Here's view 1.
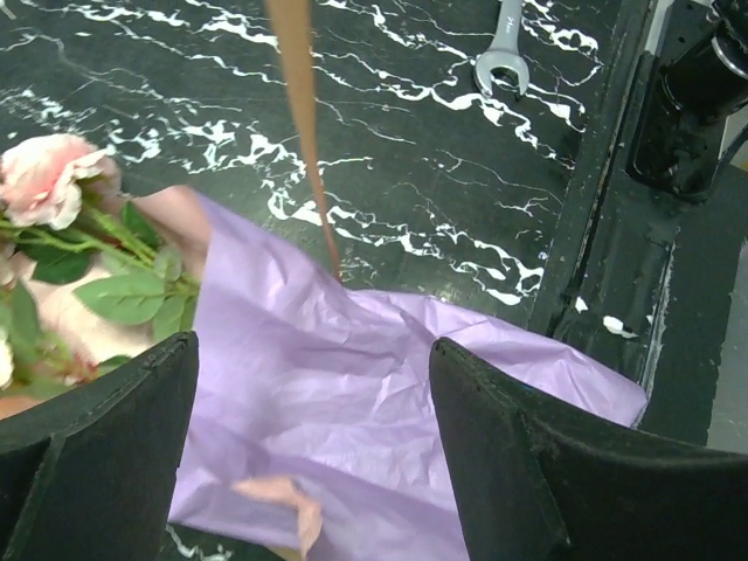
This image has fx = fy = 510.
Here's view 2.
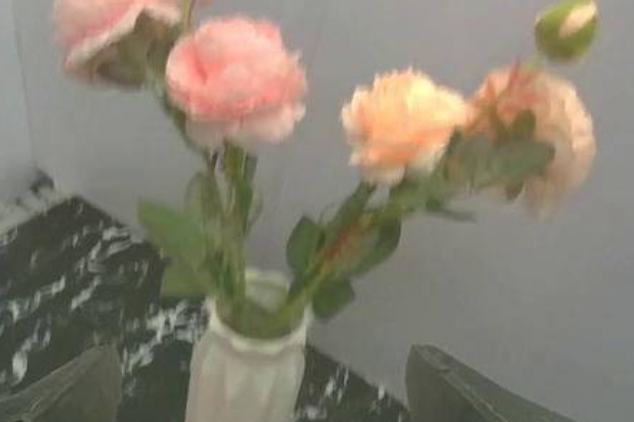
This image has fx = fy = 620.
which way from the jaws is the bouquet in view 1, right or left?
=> left
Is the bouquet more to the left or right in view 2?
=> right
